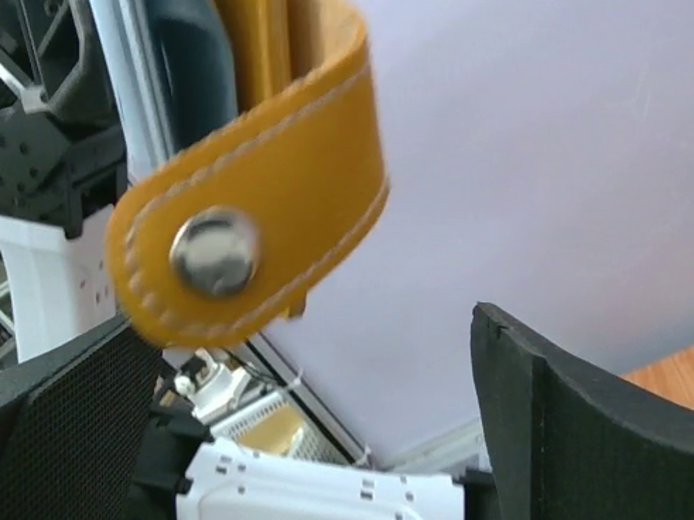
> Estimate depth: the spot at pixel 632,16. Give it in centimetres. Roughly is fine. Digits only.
54
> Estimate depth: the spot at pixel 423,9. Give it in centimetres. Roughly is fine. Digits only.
57
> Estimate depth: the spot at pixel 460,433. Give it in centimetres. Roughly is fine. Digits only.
76
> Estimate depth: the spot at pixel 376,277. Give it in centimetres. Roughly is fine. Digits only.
71
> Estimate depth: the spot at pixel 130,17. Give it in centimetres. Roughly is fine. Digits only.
9
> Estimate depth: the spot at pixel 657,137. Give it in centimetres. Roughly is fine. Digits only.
58
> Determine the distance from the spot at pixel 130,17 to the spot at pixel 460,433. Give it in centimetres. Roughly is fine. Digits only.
74
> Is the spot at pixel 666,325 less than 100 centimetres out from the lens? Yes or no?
yes
